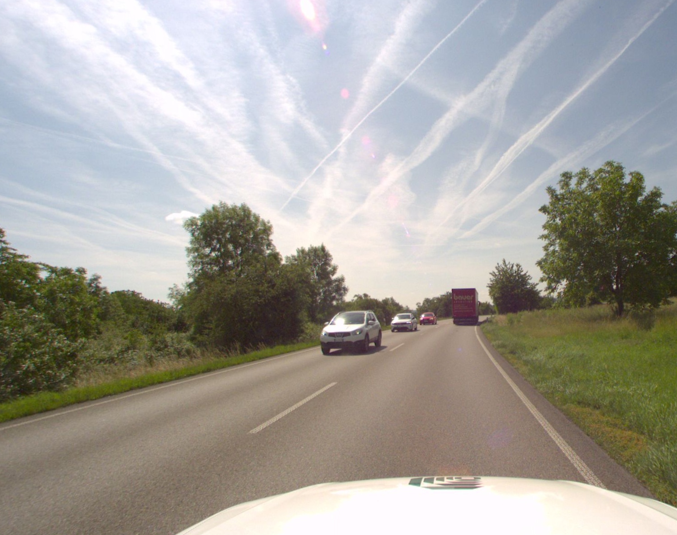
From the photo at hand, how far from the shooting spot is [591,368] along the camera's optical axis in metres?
8.51

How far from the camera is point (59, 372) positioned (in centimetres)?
1353

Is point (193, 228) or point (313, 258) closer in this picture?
point (193, 228)

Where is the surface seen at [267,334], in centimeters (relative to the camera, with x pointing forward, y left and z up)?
(2614, 372, -379)

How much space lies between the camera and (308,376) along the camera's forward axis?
11.1 m

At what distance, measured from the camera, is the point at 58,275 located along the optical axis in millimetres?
33127

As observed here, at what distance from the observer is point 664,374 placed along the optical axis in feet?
23.1

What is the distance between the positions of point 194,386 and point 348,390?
3.92 meters

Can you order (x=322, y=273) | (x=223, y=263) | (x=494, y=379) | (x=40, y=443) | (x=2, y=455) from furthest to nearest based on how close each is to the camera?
(x=322, y=273) > (x=223, y=263) > (x=494, y=379) > (x=40, y=443) > (x=2, y=455)

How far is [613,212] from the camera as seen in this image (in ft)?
75.5

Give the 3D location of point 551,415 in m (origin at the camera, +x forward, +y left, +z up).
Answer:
(5.67, -3.03, -2.07)

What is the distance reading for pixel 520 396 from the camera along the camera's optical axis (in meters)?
7.09

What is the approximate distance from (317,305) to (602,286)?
30.9 meters

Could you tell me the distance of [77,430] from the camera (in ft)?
22.8

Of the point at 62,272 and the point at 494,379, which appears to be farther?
the point at 62,272

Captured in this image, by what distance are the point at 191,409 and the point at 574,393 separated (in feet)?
21.1

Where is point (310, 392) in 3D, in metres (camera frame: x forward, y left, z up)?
(8.73, 0.49, -2.40)

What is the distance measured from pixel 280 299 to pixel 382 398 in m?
19.0

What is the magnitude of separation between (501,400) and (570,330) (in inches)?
681

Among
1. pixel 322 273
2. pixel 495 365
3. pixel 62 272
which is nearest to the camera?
pixel 495 365

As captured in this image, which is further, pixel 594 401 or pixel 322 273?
pixel 322 273

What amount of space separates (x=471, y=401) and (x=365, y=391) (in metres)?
2.28

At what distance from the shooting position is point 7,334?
39.7 feet
